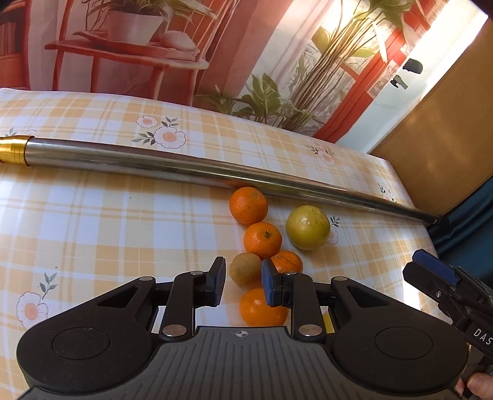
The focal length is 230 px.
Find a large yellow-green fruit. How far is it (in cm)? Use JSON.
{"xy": [307, 227], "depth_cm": 21.9}
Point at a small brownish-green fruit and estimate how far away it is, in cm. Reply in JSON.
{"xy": [245, 268], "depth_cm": 17.9}
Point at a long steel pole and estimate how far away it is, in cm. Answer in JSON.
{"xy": [185, 166], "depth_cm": 20.6}
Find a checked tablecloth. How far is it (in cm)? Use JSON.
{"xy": [92, 215], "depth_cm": 16.6}
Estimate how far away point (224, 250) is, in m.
0.204
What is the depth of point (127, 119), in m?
0.243
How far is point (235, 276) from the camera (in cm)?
18.0
